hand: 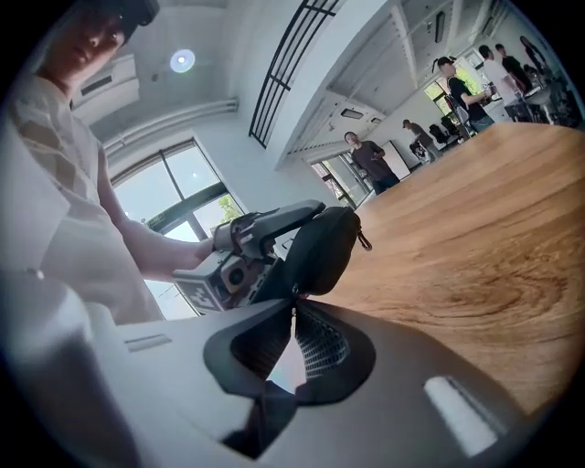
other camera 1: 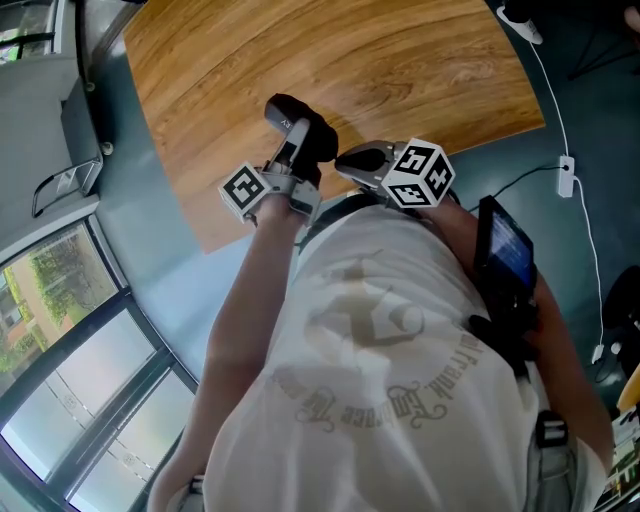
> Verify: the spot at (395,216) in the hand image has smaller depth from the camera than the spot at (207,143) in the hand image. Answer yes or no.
Yes.
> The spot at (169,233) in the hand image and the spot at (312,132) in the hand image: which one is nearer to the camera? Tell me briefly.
The spot at (169,233) in the hand image, it seems.
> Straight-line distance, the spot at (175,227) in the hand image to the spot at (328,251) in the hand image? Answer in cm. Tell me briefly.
306 centimeters
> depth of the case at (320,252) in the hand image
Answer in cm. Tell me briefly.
Around 11 centimeters.
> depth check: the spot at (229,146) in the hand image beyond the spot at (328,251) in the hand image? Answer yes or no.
Yes.
